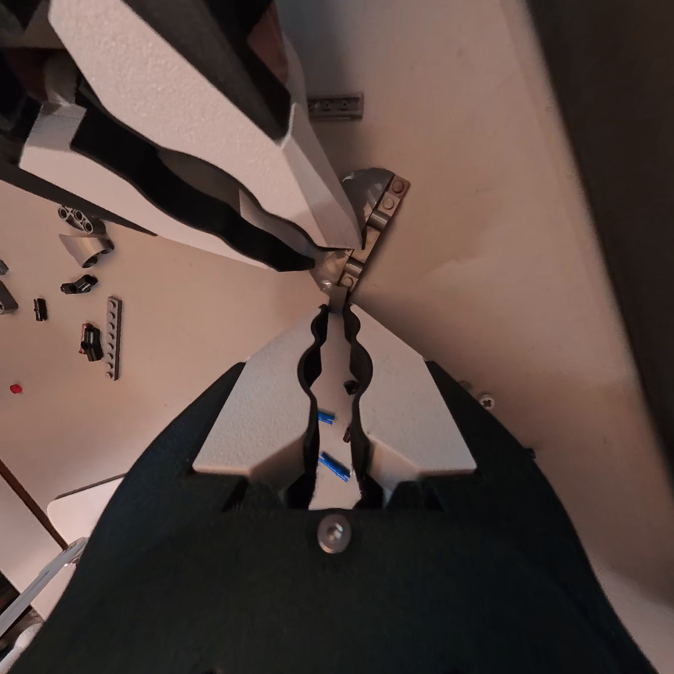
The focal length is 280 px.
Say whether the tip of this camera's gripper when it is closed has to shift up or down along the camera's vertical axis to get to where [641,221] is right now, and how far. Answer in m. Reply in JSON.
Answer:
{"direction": "up", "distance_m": 0.027}

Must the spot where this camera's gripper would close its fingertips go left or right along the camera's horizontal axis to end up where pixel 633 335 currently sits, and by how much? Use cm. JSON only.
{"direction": "right", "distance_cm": 13.1}

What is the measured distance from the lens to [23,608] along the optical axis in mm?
206

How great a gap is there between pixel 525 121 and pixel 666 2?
0.039 meters

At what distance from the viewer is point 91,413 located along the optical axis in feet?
0.754

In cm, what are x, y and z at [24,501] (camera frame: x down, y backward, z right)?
(17.2, -29.7, -32.8)

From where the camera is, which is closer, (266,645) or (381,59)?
(266,645)

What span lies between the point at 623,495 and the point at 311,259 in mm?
208

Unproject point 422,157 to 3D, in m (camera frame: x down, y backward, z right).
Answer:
(-0.080, -0.126, 0.038)

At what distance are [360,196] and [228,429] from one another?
0.116 metres

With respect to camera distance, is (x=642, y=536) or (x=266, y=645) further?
(x=642, y=536)

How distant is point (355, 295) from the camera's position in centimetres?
15.2

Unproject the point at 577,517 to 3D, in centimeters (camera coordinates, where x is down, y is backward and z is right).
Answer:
(10.3, -16.1, 13.7)

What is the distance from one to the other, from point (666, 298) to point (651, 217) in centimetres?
3.2

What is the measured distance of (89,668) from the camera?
0.119ft

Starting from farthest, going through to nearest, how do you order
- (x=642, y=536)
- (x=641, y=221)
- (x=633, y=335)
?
(x=642, y=536) > (x=633, y=335) > (x=641, y=221)

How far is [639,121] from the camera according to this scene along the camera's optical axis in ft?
0.310

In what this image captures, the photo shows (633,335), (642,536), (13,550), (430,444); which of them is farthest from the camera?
(13,550)

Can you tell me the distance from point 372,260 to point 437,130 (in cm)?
6.1

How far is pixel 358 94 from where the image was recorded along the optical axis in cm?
12.1

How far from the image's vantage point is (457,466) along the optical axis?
6.4 centimetres

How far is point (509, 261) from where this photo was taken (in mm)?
131

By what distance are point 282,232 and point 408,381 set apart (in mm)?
100

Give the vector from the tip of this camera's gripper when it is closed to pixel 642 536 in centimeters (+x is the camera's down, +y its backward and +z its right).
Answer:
(12.5, -0.4, 16.8)

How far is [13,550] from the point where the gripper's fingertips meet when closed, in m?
0.508

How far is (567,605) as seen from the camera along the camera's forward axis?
42 mm

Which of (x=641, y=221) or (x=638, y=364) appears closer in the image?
(x=641, y=221)
